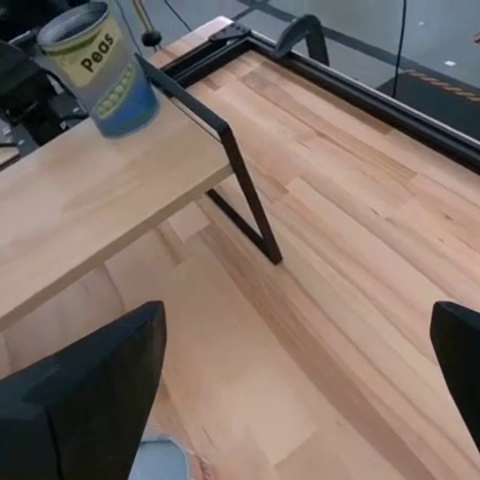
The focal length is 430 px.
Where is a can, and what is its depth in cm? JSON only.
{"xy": [83, 42], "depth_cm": 34.9}
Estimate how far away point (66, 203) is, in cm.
37.7
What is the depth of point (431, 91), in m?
1.904
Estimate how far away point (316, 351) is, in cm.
38.8
